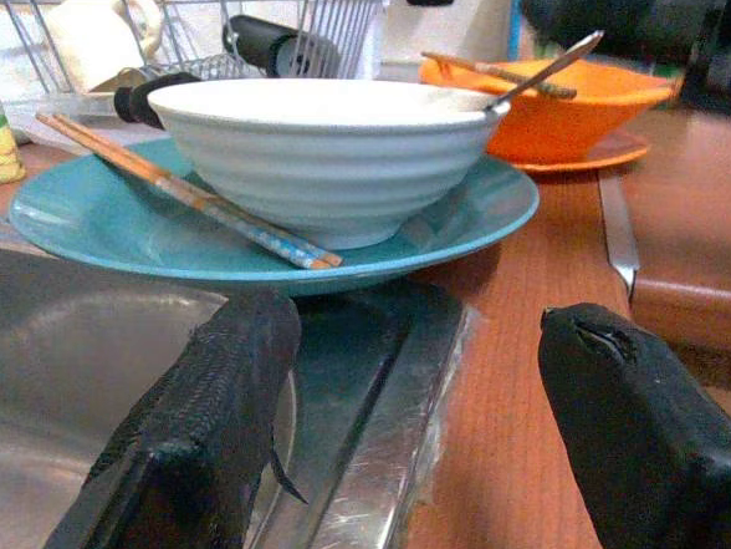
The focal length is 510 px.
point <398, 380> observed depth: 16.6 centimetres
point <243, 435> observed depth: 7.0 centimetres
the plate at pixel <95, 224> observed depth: 22.1 centimetres
